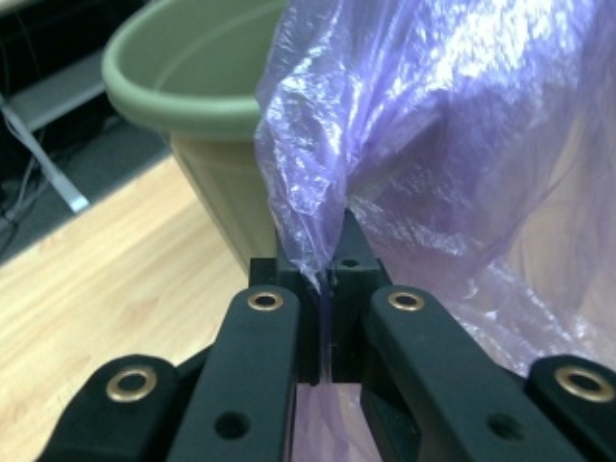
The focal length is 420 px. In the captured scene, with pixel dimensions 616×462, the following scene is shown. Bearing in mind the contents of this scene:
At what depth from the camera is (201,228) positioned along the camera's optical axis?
1.286 ft

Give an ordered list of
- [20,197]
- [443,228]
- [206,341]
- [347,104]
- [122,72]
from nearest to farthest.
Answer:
[347,104] < [443,228] < [122,72] < [206,341] < [20,197]

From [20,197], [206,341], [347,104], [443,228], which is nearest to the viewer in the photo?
[347,104]

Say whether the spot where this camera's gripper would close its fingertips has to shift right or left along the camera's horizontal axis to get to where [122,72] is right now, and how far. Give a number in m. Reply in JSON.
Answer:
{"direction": "left", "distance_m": 0.090}

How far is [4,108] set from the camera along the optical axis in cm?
148.5

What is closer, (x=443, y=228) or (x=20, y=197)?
(x=443, y=228)

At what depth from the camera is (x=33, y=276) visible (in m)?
0.386

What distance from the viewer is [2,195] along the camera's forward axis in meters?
1.730

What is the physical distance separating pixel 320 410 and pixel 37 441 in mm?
275

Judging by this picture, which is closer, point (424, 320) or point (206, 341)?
point (424, 320)

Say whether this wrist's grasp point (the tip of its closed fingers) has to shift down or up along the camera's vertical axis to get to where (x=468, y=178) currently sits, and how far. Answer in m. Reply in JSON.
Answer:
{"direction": "up", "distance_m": 0.024}

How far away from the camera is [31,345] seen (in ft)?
1.069

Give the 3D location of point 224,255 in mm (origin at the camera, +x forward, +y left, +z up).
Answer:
(360, 74, -21)

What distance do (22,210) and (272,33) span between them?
70.69 inches

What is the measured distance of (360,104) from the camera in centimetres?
11.4

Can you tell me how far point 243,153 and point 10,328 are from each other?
1.097 ft

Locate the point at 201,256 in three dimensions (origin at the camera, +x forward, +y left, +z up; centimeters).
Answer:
(36.4, 9.5, -2.3)

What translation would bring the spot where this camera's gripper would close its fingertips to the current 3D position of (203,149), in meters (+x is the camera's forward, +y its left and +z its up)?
(0.031, 0.038, 0.036)

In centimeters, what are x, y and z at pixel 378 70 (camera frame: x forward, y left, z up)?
(11.7, -1.9, 4.4)

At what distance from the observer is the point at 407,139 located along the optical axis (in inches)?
4.78

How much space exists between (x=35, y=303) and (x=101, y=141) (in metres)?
1.835

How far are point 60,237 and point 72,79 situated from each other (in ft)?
5.315

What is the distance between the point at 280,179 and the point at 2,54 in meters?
1.991

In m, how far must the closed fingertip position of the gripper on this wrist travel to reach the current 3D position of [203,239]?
0.283

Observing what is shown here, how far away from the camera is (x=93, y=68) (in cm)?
174.9

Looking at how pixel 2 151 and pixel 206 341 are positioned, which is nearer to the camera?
pixel 206 341

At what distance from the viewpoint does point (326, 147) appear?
103mm
